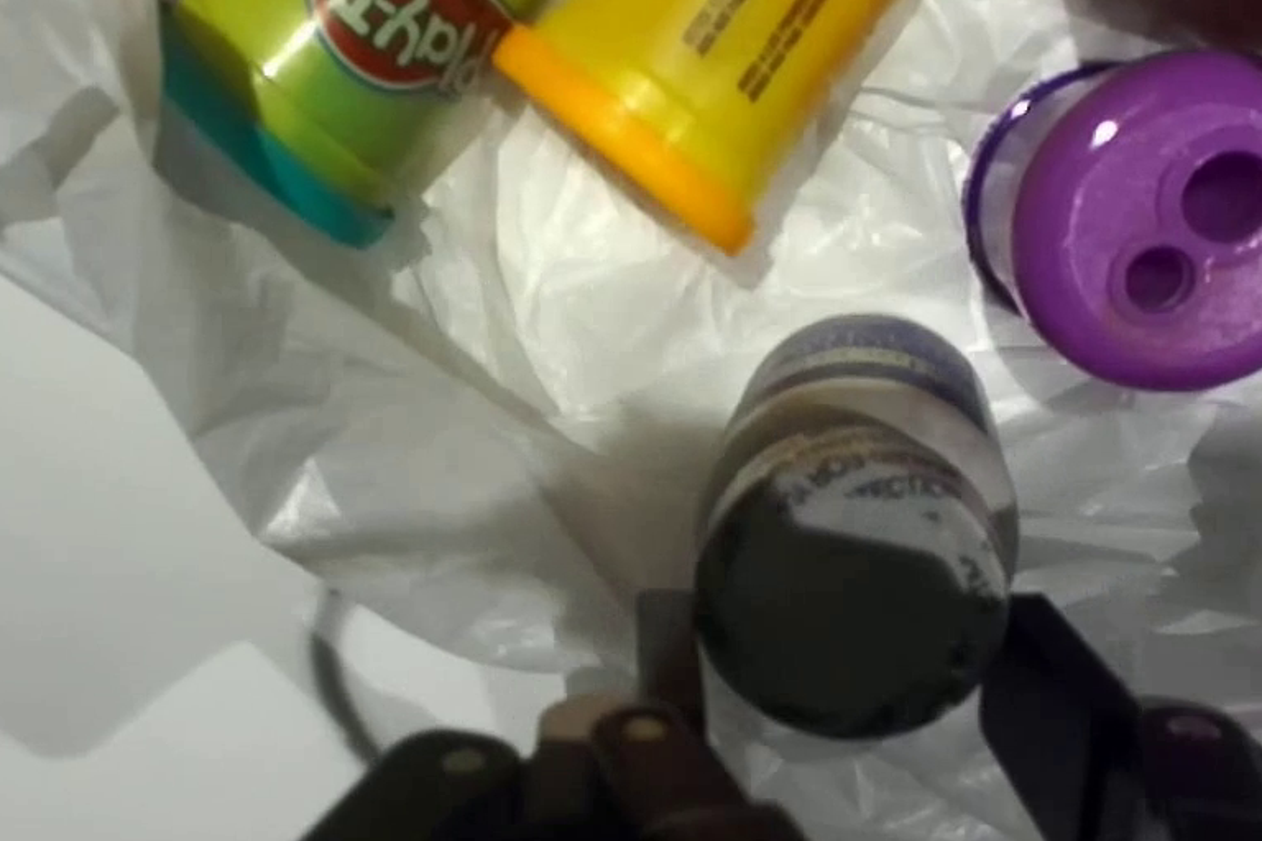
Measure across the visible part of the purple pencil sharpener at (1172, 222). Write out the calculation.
Physical size ~ 4.5 cm
Edges: (1137, 62), (1210, 389)
Apparent size = sqrt((1210 - 1137)**2 + (389 - 62)**2) = 335 px
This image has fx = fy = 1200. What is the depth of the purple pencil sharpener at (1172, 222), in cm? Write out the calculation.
Depth = focal length * physical size / apparent size = 1200 * 4.5 / 335 = 16.1 cm
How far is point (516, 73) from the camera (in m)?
0.182
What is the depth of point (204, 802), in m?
0.295
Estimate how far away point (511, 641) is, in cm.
19.8
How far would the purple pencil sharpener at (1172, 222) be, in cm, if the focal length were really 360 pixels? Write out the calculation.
Depth = focal length * physical size / apparent size = 360 * 4.5 / 335 = 4.8 cm
